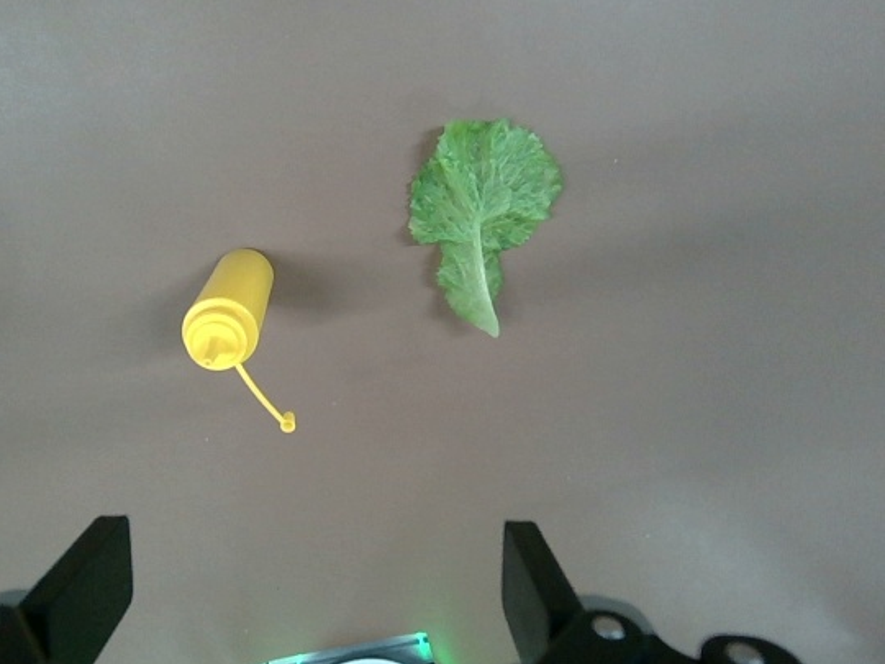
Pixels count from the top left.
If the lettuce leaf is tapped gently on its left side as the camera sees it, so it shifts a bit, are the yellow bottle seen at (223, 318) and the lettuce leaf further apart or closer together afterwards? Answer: further apart
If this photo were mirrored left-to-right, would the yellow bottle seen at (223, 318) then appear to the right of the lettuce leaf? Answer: yes
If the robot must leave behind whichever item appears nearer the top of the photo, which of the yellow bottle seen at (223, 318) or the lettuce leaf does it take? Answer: the yellow bottle
